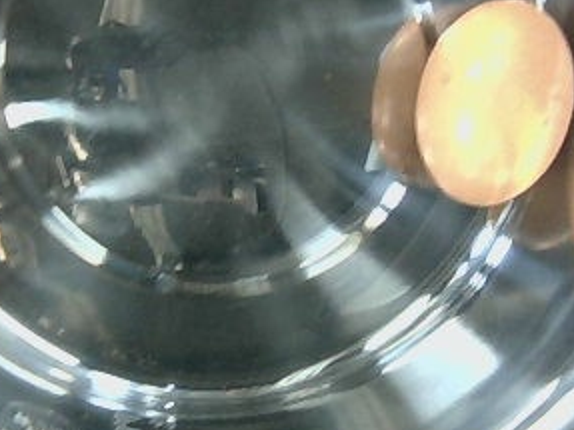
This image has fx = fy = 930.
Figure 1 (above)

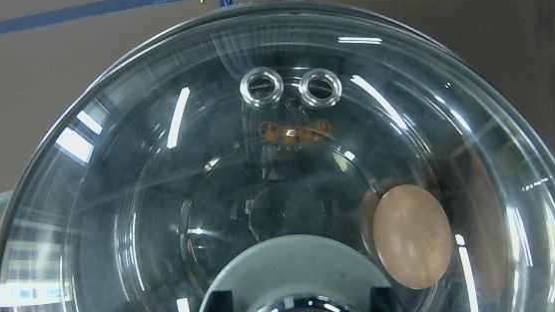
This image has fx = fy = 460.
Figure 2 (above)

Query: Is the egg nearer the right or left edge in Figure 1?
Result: Right.
